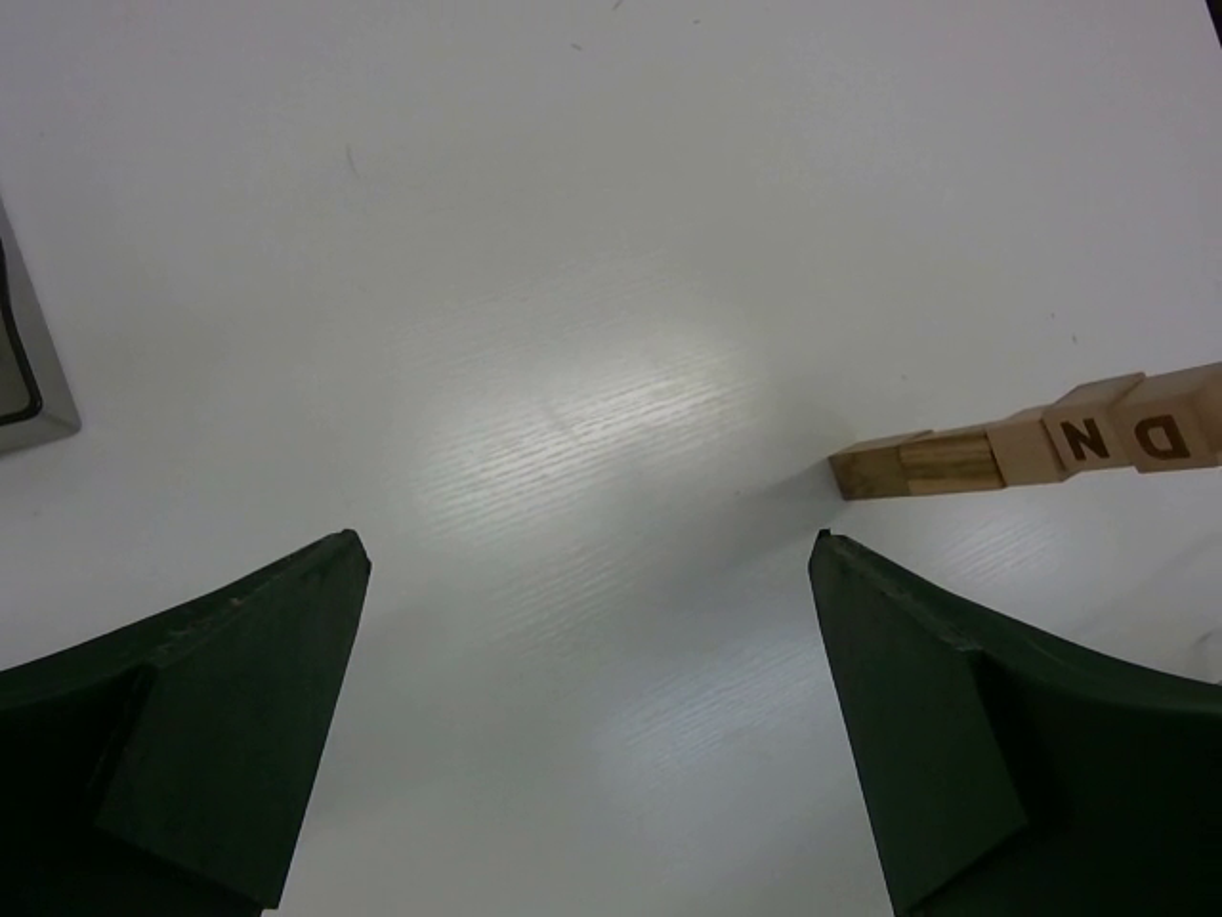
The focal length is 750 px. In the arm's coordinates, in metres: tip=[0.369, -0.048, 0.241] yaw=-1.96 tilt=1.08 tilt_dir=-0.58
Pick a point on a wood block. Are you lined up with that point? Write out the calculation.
Wood block: pixel (1079, 428)
Going straight down, the gripper lands at: (444, 575)
Offset right in the picture ~ 0.236 m
Offset up in the picture ~ 0.055 m
Picture right, in the arm's axes = (cos(yaw), sin(yaw)) = (cos(-1.96), sin(-1.96)) = (-0.379, -0.925)
Picture up, in the arm's axes = (-sin(yaw), cos(yaw)) = (0.925, -0.379)
Move = offset right * picture right + offset up * picture up = 0.236 * (-0.379, -0.925) + 0.055 * (0.925, -0.379) = (-0.039, -0.239) m
Target = tip + move = (0.369, -0.048) + (-0.039, -0.239) = (0.330, -0.287) m
Length of the move = sqrt((-0.039)**2 + (-0.239)**2) = 0.242 m
Lined up (within 0.02 m)? 0.242 >= 0.02, so no
